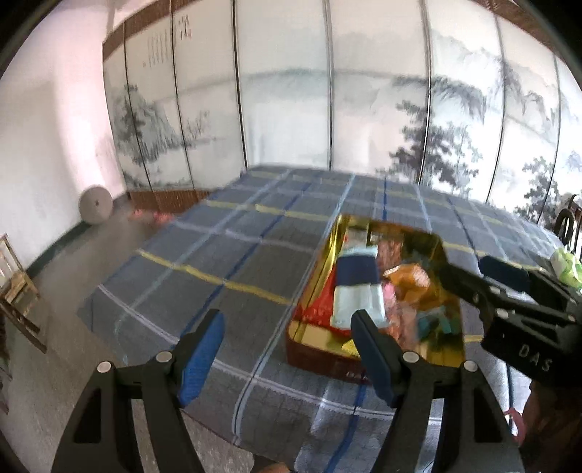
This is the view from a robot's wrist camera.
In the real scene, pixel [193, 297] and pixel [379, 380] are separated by 0.27 meters, point to point.
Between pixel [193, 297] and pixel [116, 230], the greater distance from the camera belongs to pixel [116, 230].
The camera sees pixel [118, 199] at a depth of 2.31 meters.
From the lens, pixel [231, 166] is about 1.33 meters away.
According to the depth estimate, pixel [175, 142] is 1.34 meters from the camera.
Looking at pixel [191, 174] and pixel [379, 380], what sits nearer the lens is pixel [379, 380].
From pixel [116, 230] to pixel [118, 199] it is 0.80 meters.
